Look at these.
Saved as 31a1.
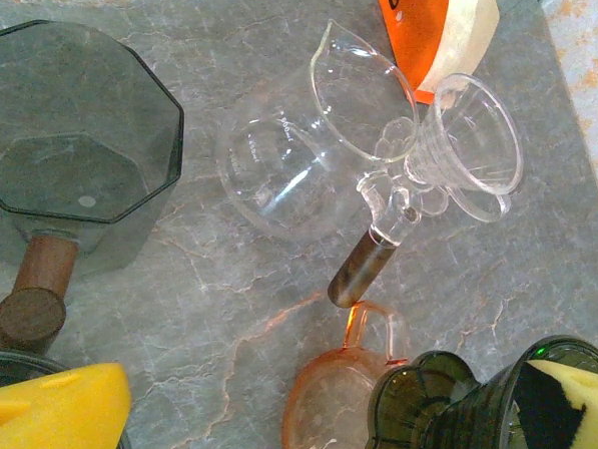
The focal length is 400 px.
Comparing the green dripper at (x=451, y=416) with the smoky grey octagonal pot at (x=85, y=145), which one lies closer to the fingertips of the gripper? green dripper
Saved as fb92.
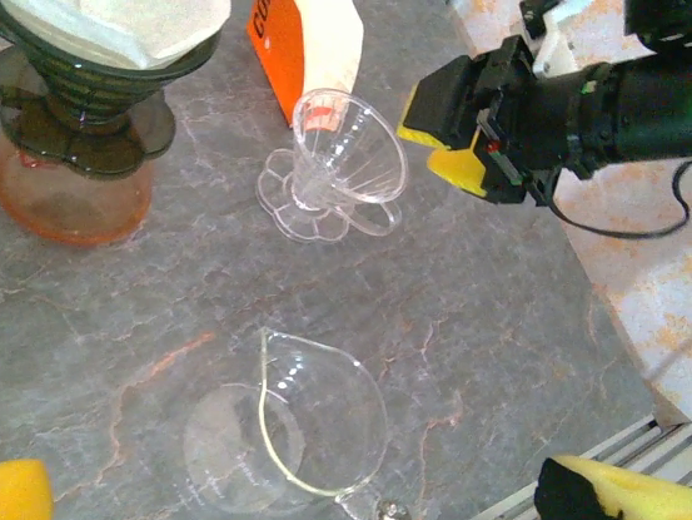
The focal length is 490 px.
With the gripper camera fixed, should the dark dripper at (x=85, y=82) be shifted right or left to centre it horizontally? right
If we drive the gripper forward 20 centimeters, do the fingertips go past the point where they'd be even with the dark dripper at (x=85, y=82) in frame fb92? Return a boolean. true
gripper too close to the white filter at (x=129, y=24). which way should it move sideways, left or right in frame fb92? right
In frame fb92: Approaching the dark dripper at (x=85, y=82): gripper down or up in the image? up
